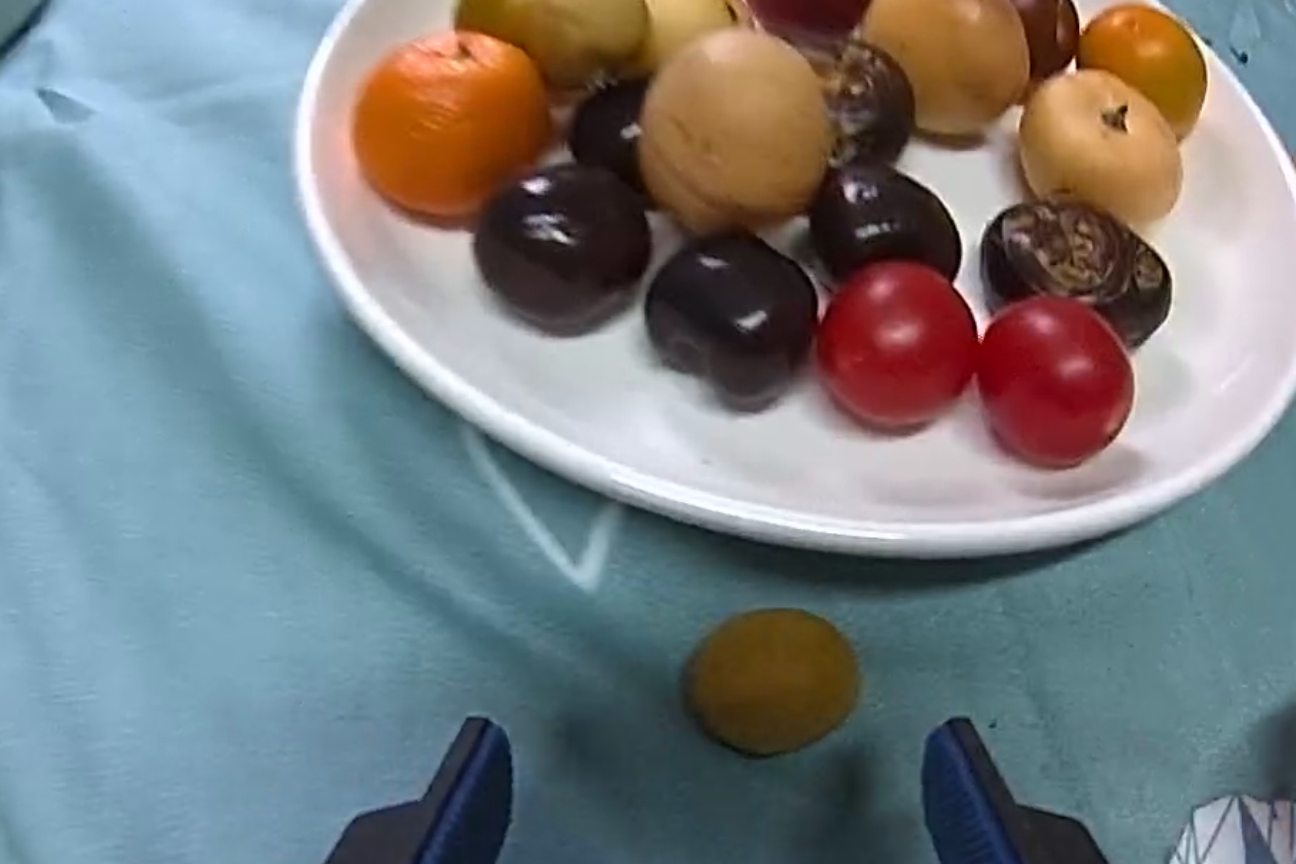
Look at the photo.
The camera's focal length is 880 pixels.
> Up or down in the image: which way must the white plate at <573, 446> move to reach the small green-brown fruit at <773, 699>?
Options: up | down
down
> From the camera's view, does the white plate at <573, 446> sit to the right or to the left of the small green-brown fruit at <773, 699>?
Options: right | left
left
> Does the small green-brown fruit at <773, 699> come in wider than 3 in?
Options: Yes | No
No
